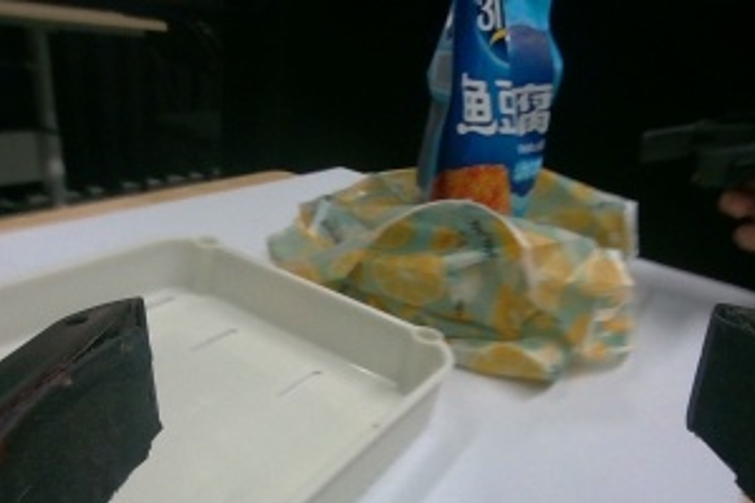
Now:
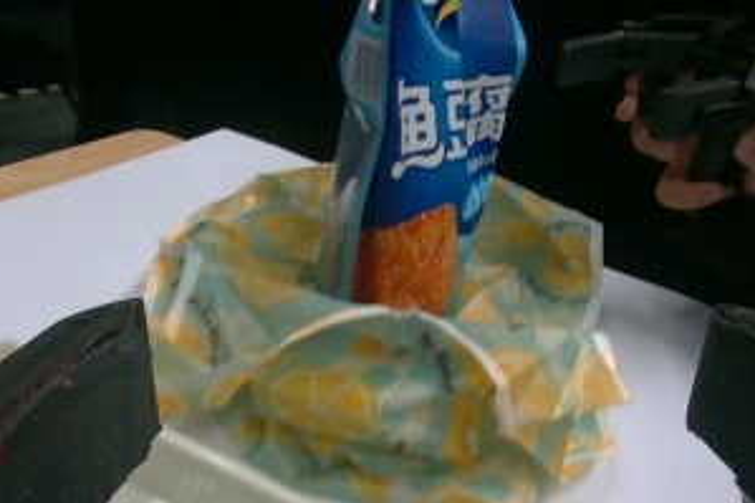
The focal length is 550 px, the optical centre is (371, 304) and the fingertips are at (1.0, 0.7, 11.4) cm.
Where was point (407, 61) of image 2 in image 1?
[469, 63]
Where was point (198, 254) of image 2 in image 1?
[328, 202]
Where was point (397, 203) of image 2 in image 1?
[462, 153]
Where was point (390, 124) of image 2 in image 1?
[455, 97]
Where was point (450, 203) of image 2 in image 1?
[503, 165]
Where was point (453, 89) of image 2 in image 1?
[503, 86]
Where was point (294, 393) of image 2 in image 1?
[388, 263]
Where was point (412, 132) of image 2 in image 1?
[473, 109]
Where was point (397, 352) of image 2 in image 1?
[460, 244]
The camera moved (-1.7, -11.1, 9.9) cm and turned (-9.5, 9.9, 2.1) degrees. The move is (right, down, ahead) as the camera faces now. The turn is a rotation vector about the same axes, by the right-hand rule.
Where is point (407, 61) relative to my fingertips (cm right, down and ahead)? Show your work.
Same point in image 1: (469, 63)
Lens distortion: small
Without the rotation = (469, 63) rotated by (9.5, -9.9, -2.1) degrees = (366, -53)
Parallax in y = -53 - 61 = -114 px
Pixels from centre = -53 - 304 = -357 px
Depth = (focal length · move down - pixels from centre · move ahead) / parallax = (550 · (-11.1) - (-357) · 9.9) / (-114) = (-6105 - (-3534.3)) / (-114) = -2570.7 / (-114) = 22.5 cm
Right of the camera = (x - centre x) · depth / focal length = (407 - 371) · 22.5 / 550 = 1.5 cm
Down from the camera = (y - centre y) · depth / focal length = (61 - 304) · 22.5 / 550 = -9.9 cm
From the fingertips = (right, down, depth) - fingertips = (1.5, -9.9, 22.5) - (1.0, 0.7, 11.4) = (0.5, -10.6, 11.1) cm
Between the fingers? no
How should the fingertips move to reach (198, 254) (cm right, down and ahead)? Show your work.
Same point in image 1: (328, 202)
Lens distortion: small
Without the rotation = (328, 202) rotated by (9.5, -9.9, -2.1) degrees = (220, 102)
Parallax in y = 102 - 254 = -152 px
Pixels from centre = 102 - 304 = -202 px
Depth = (focal length · move down - pixels from centre · move ahead) / parallax = (550 · (-11.1) - (-202) · 9.9) / (-152) = (-6105 - (-1999.8)) / (-152) = -4105.2 / (-152) = 27.0 cm
Right of the camera = (x - centre x) · depth / focal length = (198 - 371) · 27.0 / 550 = -8.5 cm
Down from the camera = (y - centre y) · depth / focal length = (254 - 304) · 27.0 / 550 = -2.5 cm
From the fingertips = (right, down, depth) - fingertips = (-8.5, -2.5, 27.0) - (1.0, 0.7, 11.4) = (-9.5, -3.2, 15.6) cm
Between the fingers? no
